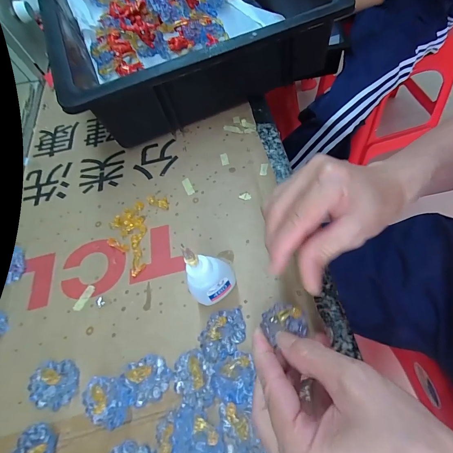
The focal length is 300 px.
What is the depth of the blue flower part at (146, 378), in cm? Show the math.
Edge pixels: (127, 388), (170, 370)
Real size ≈ 3.5 cm
Apparent size = sqrt((170 - 127)^2 + (388 - 370)^2) = 47 px
Depth = focal length * real size / apparent size = 300 * 3.5 / 47 = 22.3 cm
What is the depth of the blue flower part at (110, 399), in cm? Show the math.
Edge pixels: (108, 376), (108, 429)
Real size ≈ 3.8 cm
Apparent size = 429 - 376 = 53 px
Depth = focal length * real size / apparent size = 300 * 3.8 / 53 = 21.5 cm
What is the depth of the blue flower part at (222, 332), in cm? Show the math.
Edge pixels: (222, 310), (222, 360)
Real size ≈ 3.9 cm
Apparent size = 360 - 310 = 50 px
Depth = focal length * real size / apparent size = 300 * 3.9 / 50 = 23.4 cm
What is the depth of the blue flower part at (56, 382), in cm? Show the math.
Edge pixels: (28, 385), (79, 385)
Real size ≈ 3.8 cm
Apparent size = 79 - 28 = 51 px
Depth = focal length * real size / apparent size = 300 * 3.8 / 51 = 22.4 cm
